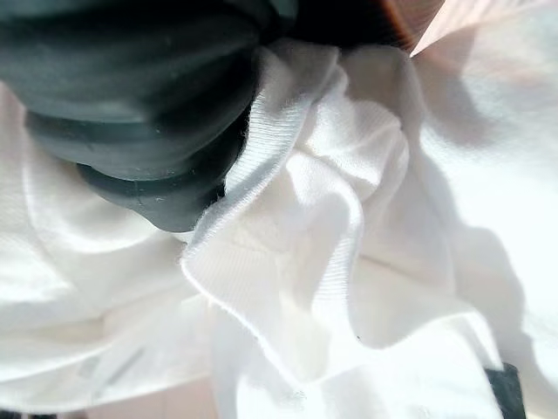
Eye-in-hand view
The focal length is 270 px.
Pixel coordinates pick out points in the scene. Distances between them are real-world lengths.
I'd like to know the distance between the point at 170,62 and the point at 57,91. Around 40 millimetres
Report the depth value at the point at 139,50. Around 88 millimetres
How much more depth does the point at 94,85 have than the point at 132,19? Around 27 millimetres
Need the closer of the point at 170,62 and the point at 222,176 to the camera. The point at 222,176
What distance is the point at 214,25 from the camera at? Around 85 millimetres
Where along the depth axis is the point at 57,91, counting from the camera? Around 65 millimetres
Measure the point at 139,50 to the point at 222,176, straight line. Around 56 millimetres
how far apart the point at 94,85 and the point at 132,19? Around 37 millimetres
